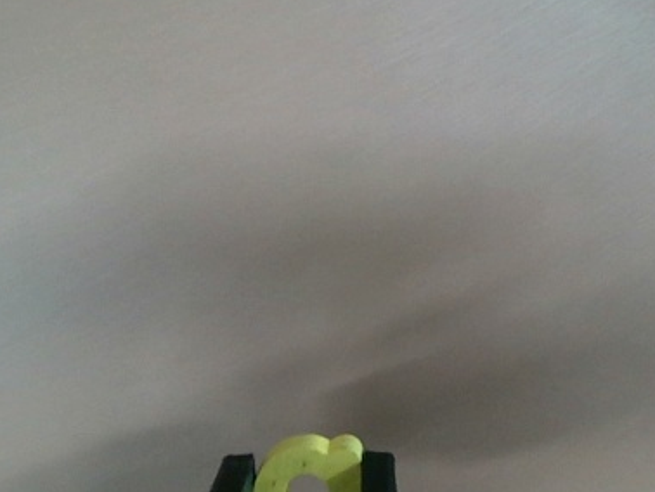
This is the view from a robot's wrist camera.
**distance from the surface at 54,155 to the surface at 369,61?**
8.4 cm

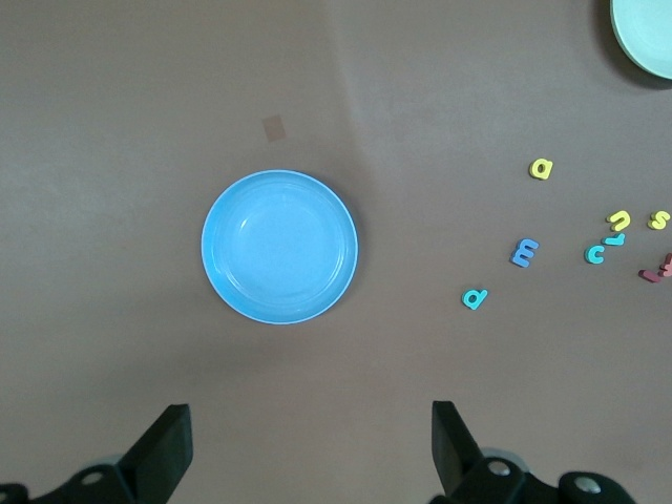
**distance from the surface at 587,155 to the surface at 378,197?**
28.1 cm

